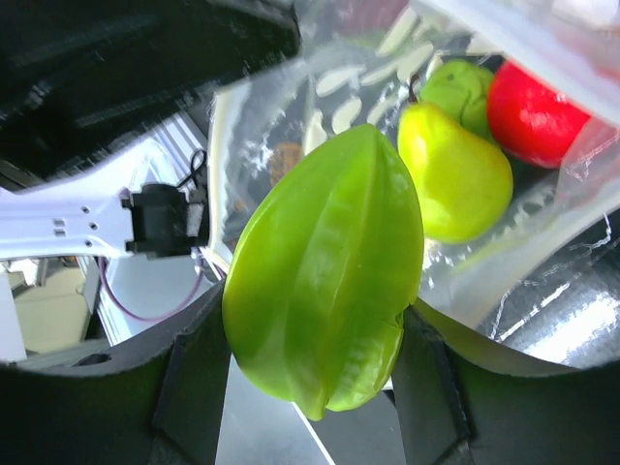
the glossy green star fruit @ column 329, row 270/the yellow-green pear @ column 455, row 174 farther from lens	The yellow-green pear.
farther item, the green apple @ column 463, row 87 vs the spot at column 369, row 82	The spot at column 369, row 82.
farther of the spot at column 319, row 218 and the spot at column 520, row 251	The spot at column 520, row 251.
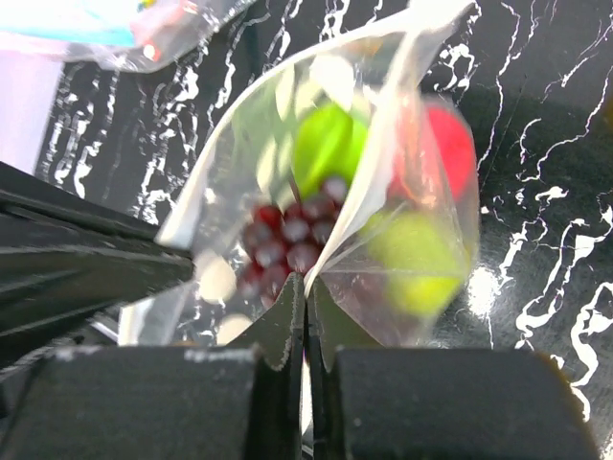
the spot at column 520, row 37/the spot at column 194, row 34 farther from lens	The spot at column 194, row 34.
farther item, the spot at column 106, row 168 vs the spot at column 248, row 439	The spot at column 106, row 168.
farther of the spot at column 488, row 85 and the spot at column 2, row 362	The spot at column 488, row 85.
